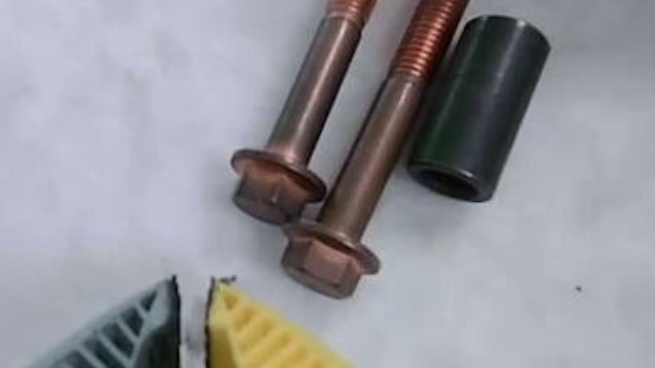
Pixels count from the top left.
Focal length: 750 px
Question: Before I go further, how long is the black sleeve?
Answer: 3.7 centimetres

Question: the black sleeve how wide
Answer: 1.9 centimetres

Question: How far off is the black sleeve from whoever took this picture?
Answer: 14.5 centimetres

